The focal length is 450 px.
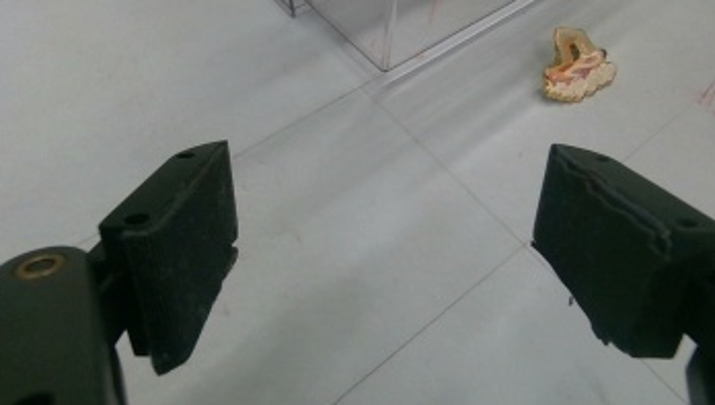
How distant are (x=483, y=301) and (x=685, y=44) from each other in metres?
0.17

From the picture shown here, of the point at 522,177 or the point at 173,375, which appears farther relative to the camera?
the point at 522,177

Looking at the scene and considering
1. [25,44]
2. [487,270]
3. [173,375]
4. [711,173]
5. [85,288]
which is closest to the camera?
[85,288]

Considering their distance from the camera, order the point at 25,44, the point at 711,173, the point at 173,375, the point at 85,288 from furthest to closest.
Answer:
the point at 25,44 > the point at 711,173 > the point at 173,375 > the point at 85,288

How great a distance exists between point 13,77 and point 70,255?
0.16 m

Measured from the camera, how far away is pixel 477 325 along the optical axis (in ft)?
0.47

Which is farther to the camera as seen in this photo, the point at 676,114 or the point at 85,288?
the point at 676,114

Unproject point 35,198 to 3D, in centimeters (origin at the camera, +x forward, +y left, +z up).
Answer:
(15.9, 11.5, 0.1)

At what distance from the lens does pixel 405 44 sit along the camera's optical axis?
0.668 feet

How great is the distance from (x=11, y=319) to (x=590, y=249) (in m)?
0.10

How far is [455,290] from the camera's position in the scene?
148 millimetres

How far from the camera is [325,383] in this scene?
0.13m

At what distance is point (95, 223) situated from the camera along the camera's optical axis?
0.15m

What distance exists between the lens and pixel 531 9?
222 mm

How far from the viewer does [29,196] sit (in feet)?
0.52

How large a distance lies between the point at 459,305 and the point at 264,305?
0.06m

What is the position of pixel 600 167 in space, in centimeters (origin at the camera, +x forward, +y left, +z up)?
(9.0, -4.9, 0.7)

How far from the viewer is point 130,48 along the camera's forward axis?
0.654ft

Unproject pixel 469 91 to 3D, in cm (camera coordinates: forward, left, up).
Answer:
(19.3, -4.8, 4.8)

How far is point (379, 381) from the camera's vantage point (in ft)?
0.43

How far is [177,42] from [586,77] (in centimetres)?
18.0

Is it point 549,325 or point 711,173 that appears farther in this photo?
point 711,173

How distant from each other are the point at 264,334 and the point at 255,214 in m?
0.04
